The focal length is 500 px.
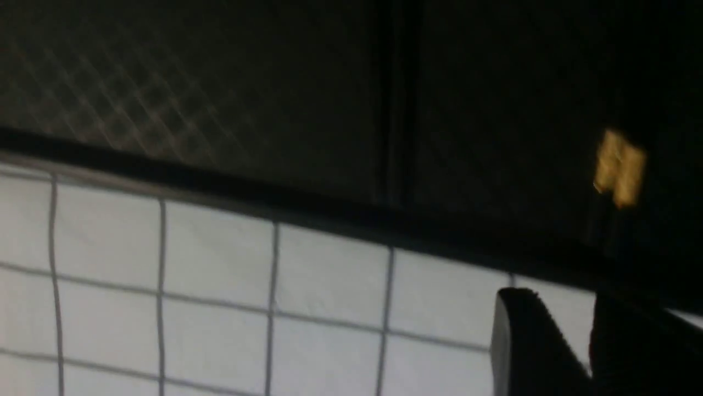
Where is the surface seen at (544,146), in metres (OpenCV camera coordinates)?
(0.070, -0.020, 0.182)

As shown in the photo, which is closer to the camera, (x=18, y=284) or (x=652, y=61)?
(x=652, y=61)

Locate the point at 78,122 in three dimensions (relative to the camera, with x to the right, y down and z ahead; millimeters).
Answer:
(-110, -32, 201)

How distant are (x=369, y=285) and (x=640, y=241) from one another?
0.104 m

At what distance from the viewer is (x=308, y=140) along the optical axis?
19.2 centimetres

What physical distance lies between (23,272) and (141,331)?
2.42 inches

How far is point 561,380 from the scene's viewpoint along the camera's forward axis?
0.247 ft

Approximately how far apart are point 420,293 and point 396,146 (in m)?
0.062

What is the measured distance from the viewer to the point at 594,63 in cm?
17.4

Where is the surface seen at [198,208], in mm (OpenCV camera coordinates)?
(-64, 3, 209)

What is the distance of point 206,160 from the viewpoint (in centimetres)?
19.9

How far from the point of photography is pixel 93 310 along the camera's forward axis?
22.7 centimetres

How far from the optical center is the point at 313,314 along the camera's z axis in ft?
0.697

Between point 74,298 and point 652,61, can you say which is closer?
point 652,61

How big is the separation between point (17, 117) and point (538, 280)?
220 mm

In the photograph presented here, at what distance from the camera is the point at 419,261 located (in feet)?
0.662

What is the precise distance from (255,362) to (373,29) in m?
0.148

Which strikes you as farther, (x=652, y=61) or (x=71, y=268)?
(x=71, y=268)

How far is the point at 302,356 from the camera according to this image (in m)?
0.217

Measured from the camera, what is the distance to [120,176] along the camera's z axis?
203mm

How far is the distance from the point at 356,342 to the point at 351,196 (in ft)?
0.214
